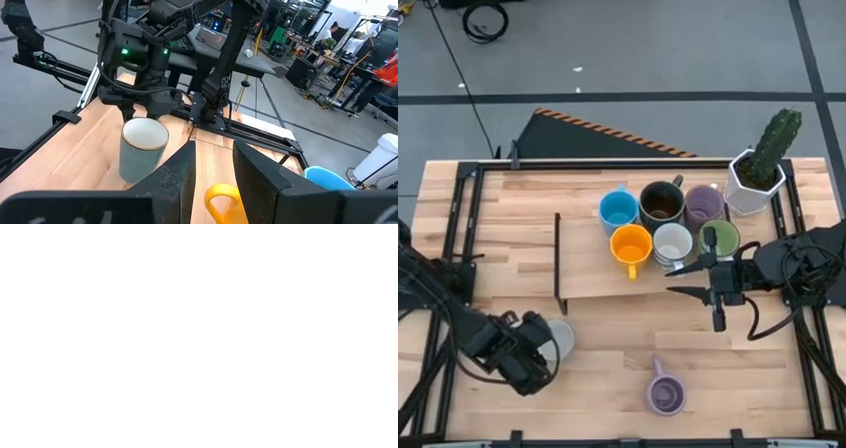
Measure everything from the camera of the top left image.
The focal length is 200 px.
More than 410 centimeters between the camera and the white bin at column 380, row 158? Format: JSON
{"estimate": false}

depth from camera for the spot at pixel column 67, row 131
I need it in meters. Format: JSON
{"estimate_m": 0.485}

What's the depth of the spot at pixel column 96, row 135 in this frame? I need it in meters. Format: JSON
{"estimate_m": 0.505}

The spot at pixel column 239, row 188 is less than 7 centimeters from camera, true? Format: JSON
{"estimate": false}

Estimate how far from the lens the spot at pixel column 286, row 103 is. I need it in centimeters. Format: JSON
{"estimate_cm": 370.6}

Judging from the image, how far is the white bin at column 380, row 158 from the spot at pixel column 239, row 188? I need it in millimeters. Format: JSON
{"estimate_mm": 2860}

